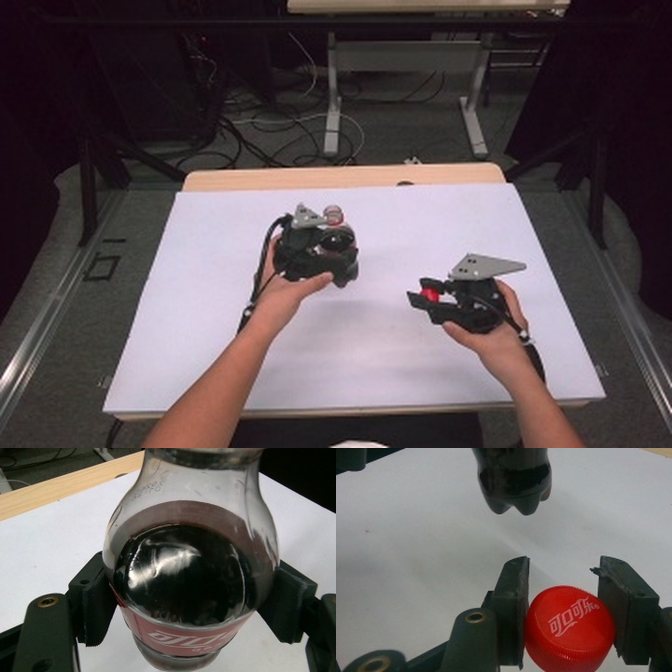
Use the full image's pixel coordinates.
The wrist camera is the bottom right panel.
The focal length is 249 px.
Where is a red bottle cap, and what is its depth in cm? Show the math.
Location: (569, 632)
Edges: (528, 613), (607, 652)
Apparent span = √((607 - 528)² + (652 - 613)²) = 88 px
Actual span ≈ 2.8 cm
Depth = focal length × actual span / apparent span = 249 × 2.8 / 88 = 7.9 cm
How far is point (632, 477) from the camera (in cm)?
37.1
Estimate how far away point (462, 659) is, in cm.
5.4
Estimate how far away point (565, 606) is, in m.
0.086
